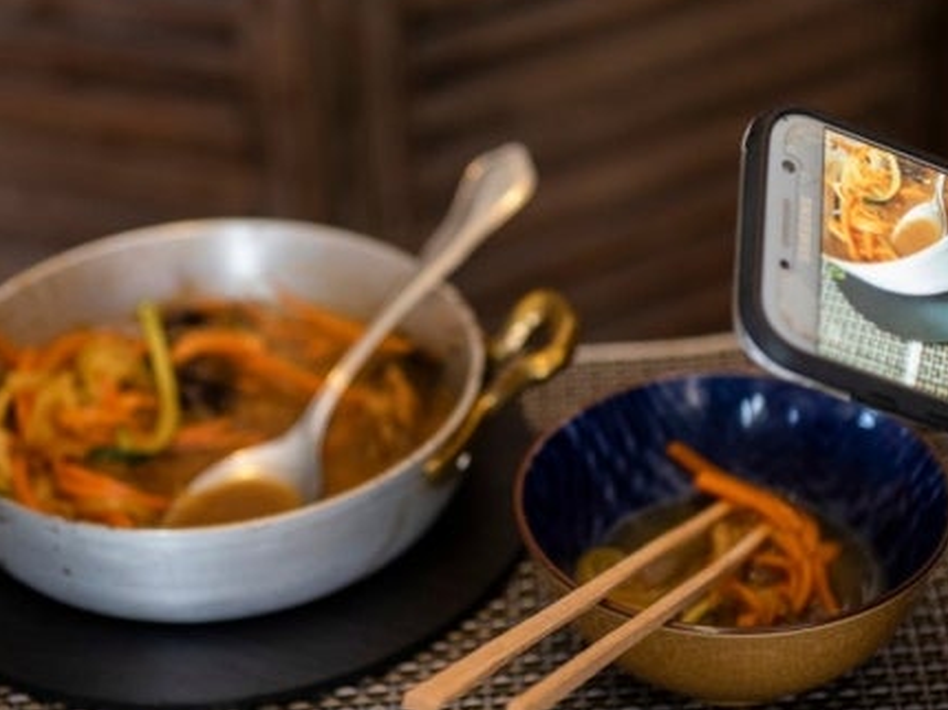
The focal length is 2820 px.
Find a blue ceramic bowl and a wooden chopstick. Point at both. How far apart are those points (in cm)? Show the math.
Blue ceramic bowl: at (757, 450), depth ≈ 93.2 cm
Wooden chopstick: at (550, 620), depth ≈ 80.1 cm
Difference across the image ≈ 7.7 cm
Depth difference = 93.2 - 80.1 = 13.1 cm
Total distance = √(difference across the image² + depth difference²) = √(7.7² + 13.1²) = 15.2 cm
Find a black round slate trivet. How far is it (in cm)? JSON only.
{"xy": [217, 647], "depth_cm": 88.3}
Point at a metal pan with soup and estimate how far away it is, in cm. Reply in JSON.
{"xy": [188, 406], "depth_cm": 98.0}
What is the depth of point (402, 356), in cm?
100.3
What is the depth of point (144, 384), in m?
0.98
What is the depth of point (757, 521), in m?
0.89
